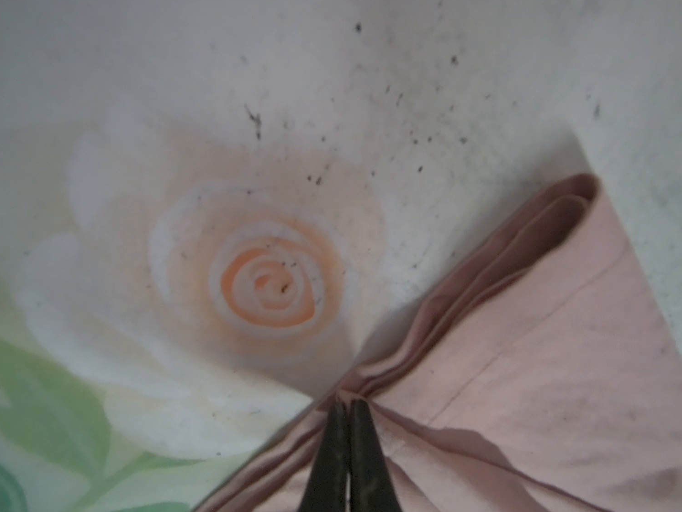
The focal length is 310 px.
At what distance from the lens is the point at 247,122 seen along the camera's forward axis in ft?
0.23

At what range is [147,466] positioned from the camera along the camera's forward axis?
10.0 cm

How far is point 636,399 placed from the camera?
0.369 feet

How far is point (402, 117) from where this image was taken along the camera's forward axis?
0.242 ft

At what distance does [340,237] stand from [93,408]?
82 mm

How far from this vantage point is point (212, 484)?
0.353 ft

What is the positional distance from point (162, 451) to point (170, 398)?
2.0 centimetres

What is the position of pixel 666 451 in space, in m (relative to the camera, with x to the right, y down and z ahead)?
(0.132, 0.074, 0.123)

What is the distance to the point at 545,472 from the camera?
118 millimetres

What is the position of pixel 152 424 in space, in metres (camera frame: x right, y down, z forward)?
(-0.056, 0.047, 0.095)

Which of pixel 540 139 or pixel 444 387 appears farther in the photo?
pixel 444 387

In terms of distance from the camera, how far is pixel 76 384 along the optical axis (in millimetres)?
86

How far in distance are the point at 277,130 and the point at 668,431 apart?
0.18 meters

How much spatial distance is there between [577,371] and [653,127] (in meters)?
0.07

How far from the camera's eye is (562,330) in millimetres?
96

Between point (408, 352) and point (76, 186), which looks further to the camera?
point (408, 352)

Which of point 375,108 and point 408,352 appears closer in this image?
point 375,108

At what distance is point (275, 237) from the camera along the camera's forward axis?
0.08 meters

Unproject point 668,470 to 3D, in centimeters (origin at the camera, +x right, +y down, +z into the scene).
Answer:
(13.8, 8.4, 12.7)

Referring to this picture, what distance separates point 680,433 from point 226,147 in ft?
0.63

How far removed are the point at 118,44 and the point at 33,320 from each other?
6.4cm
